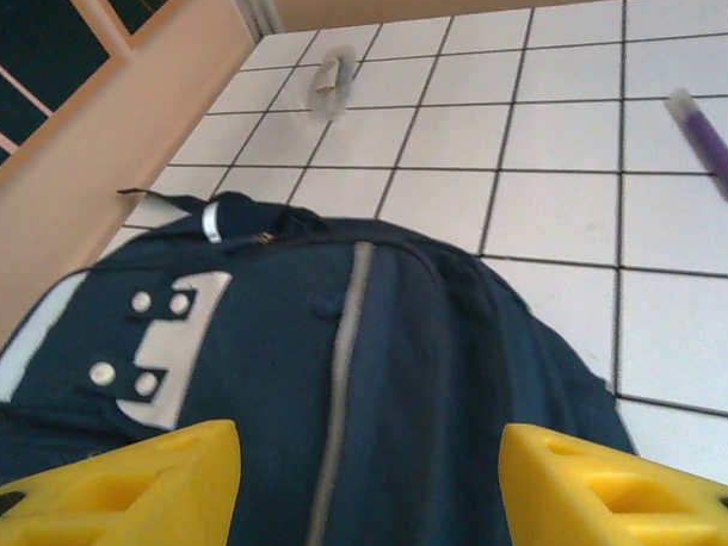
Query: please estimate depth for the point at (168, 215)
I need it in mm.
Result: 519
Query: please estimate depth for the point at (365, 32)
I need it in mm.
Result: 656
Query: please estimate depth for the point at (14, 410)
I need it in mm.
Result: 318
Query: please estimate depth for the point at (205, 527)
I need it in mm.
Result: 75
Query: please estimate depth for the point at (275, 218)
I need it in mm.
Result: 393
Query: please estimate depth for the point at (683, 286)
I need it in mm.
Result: 321
